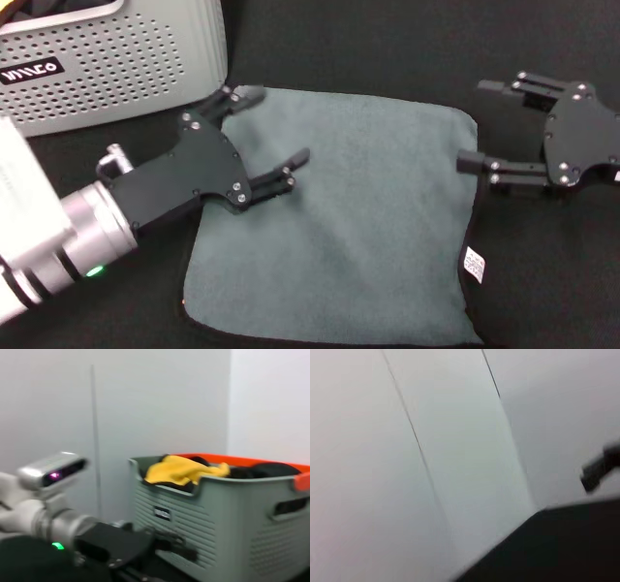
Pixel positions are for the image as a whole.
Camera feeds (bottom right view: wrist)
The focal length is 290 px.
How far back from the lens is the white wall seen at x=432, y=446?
Roughly 69.8 centimeters.

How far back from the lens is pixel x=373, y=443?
Roughly 58.1 centimeters.

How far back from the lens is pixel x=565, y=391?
Roughly 84.2 centimeters.

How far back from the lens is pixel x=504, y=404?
Roughly 95.0 centimeters.

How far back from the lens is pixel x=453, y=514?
Roughly 70.9 centimeters.

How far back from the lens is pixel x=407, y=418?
Roughly 66.0 centimeters.

